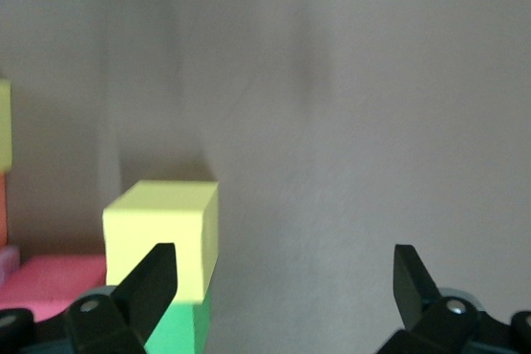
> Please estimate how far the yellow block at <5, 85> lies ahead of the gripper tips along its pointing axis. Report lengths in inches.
4.0 in.
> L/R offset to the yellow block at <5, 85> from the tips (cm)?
For the yellow block at <5, 85>: 20.3 cm left.
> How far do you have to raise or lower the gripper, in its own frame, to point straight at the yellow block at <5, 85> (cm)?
The gripper should go 8.4 cm up.
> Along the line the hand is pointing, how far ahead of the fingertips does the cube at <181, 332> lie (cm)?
About 5.6 cm, forward only.
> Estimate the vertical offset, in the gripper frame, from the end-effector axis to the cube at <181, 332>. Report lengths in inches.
You'd move 2.7 in down.
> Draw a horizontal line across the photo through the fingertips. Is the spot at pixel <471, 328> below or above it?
The spot at pixel <471, 328> appears below the fingertips in the photo.
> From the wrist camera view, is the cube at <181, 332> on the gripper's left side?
Yes.
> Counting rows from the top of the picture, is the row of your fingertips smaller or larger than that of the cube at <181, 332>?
The row number is smaller for the fingertips.
